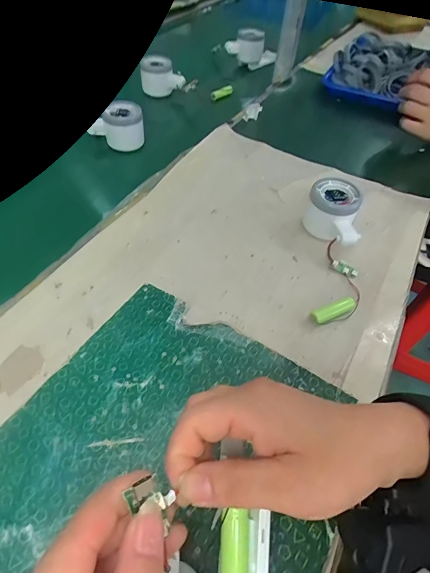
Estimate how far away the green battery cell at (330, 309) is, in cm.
34.6
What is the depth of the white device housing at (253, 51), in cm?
75.6
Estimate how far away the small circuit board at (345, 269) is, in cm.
38.6
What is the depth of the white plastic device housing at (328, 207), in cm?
41.1
